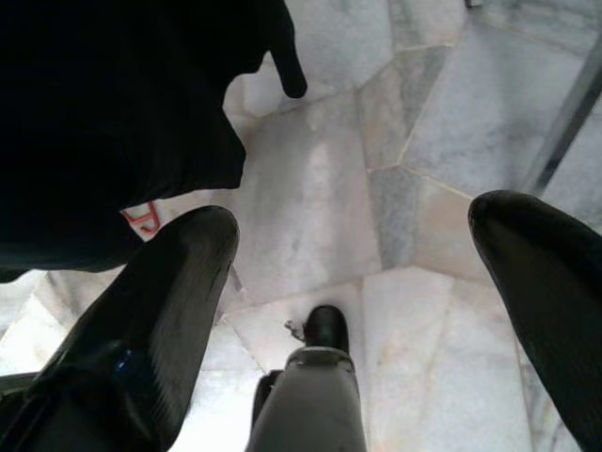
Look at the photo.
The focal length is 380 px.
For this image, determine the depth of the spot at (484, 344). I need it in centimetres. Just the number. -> 59.3
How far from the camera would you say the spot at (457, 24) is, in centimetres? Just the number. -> 63.2
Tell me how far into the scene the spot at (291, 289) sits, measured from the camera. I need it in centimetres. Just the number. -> 62.8
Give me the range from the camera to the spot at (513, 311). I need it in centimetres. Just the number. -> 8.5
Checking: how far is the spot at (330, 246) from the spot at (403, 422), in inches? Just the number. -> 11.9
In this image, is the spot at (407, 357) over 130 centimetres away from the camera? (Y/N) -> N
